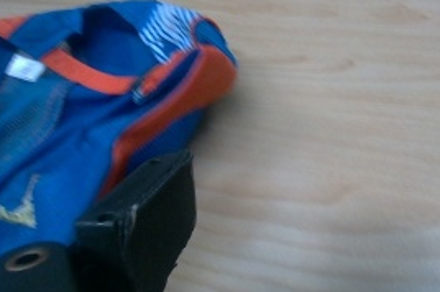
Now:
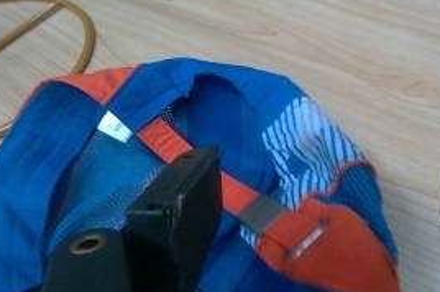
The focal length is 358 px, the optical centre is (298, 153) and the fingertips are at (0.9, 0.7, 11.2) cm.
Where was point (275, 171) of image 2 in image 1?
[155, 59]
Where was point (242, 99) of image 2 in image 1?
[128, 31]
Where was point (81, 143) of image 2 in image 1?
out of view
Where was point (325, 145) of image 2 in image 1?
[181, 18]
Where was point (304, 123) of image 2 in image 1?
[166, 12]
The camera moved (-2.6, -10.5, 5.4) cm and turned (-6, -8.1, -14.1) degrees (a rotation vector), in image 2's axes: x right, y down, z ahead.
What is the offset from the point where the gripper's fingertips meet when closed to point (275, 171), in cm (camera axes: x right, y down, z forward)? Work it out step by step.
In image 1: (155, 59)
Lens distortion: small
With the camera's turn undone = (155, 59) rotated by (6, 8.1, 14.1) degrees = (237, -4)
Parallax in y = -4 - 171 = -175 px
Pixels from centre = -4 - 153 = -157 px
Depth = (focal length · move down - pixels from centre · move ahead) / parallax = (358 · (-10.5) - (-157) · 5.4) / (-175) = (-3759 - (-847.8)) / (-175) = -2911.2 / (-175) = 16.6 cm
Right of the camera = (x - centre x) · depth / focal length = (275 - 298) · 16.6 / 358 = -1.1 cm
Down from the camera = (y - centre y) · depth / focal length = (171 - 153) · 16.6 / 358 = 0.8 cm
Offset = (right, down, depth) - fingertips = (-1.1, 0.8, 16.6) - (0.9, 0.7, 11.2) = (-2.0, 0.1, 5.4) cm
Would the fingertips close on that exact spot? no
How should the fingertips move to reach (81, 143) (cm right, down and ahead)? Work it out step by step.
In image 1: out of view, so can't triangulate
Estimated depth ≈ 18.4 cm
Right of the camera = (x - centre x) · depth / focal length = (81 - 298) · 18.4 / 358 = -11.2 cm
Down from the camera = (y - centre y) · depth / focal length = (143 - 153) · 18.4 / 358 = -0.5 cm
Offset = (right, down, depth) - fingertips = (-11.2, -0.5, 18.4) - (0.9, 0.7, 11.2) = (-12.1, -1.2, 7.2) cm
Would the fingertips close on that exact spot? no
